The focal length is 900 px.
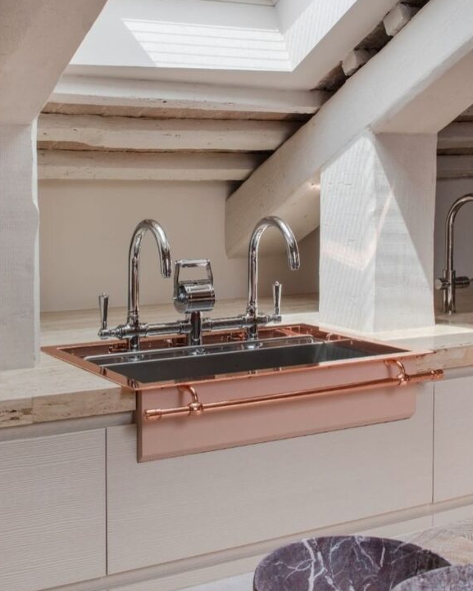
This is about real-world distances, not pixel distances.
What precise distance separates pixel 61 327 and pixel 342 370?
987 millimetres

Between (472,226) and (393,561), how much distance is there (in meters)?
3.11

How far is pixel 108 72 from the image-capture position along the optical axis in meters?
2.51

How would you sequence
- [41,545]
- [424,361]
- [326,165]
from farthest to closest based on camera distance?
[326,165], [424,361], [41,545]

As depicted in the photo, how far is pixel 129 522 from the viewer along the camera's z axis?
200 centimetres

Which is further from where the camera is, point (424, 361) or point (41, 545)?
point (424, 361)

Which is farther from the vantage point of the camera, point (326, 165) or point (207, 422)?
point (326, 165)

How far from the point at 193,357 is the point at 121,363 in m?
0.21

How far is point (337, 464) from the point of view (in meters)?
2.27

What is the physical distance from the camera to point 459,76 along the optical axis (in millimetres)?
2371

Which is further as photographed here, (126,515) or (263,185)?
(263,185)

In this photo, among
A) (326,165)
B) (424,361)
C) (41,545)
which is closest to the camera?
(41,545)

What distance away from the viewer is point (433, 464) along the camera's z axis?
2.44 metres

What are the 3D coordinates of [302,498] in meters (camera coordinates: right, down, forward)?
(0.16, 0.51, 2.22)

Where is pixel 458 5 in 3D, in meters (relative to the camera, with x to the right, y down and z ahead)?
(0.56, -0.73, 2.26)

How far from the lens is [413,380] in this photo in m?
2.34

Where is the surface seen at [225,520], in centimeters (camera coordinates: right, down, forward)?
(-3, 53, 212)

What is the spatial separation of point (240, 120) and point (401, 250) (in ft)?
2.33

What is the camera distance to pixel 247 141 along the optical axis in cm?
301

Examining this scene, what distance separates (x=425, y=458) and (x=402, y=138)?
3.05 ft

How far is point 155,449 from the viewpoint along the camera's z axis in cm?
199

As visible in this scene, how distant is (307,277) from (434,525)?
4.84 feet

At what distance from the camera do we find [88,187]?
3184 millimetres
